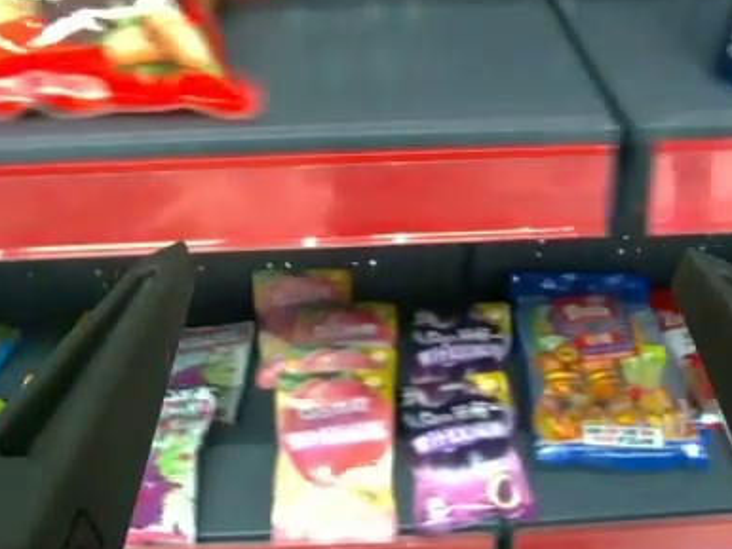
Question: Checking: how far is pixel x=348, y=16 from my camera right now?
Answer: 35.9 centimetres.

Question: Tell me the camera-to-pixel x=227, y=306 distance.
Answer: 73.1 centimetres.

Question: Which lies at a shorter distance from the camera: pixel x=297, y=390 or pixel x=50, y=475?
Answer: Pixel x=50, y=475.

